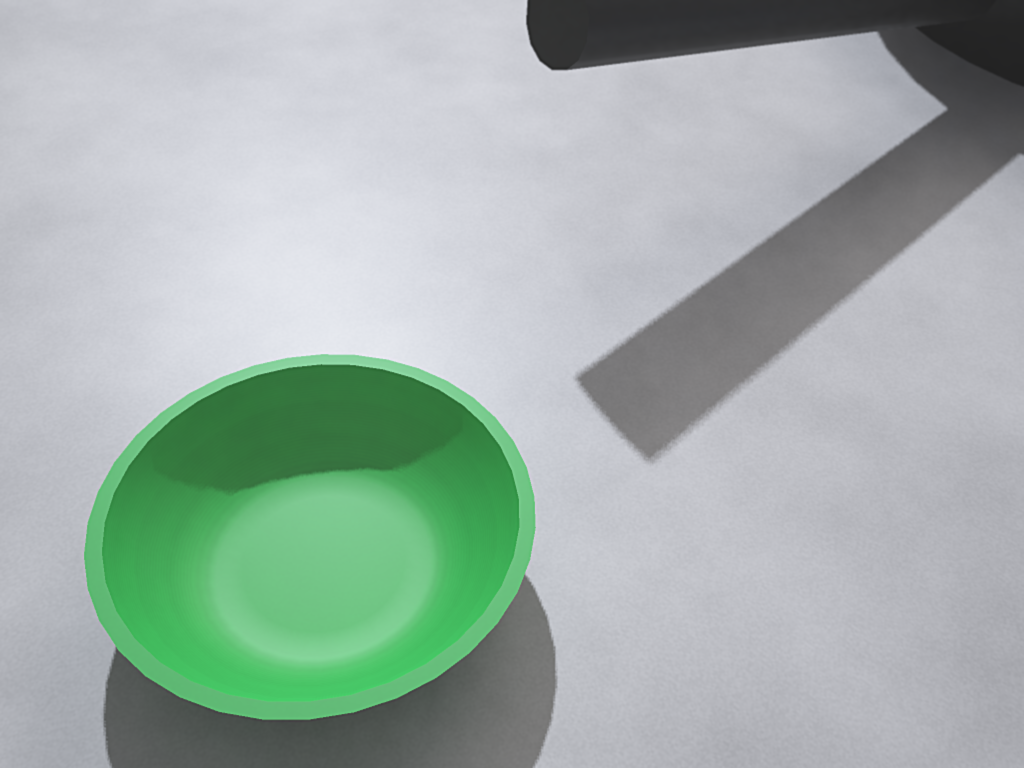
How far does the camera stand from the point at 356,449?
0.21 metres

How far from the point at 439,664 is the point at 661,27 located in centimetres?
15.1

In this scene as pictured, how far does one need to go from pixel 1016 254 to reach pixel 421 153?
0.17 m

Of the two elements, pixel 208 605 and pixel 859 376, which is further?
pixel 859 376

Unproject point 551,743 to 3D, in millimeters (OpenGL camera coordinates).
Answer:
(7, -64, -178)

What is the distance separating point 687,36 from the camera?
0.785 feet

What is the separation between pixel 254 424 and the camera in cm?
21.0

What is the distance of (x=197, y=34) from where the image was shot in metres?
0.34

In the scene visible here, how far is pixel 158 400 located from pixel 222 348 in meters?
0.02

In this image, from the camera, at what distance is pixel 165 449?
0.650ft

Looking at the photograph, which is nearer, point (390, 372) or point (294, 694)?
point (294, 694)

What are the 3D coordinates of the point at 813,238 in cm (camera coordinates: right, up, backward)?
(8.4, 4.1, -28.1)

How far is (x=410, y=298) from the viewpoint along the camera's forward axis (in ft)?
0.84

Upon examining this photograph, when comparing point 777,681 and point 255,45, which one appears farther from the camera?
point 255,45

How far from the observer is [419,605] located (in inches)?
7.53

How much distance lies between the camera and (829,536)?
212 millimetres

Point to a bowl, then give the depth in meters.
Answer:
[309, 536], 0.201 meters

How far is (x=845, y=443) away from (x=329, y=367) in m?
0.12
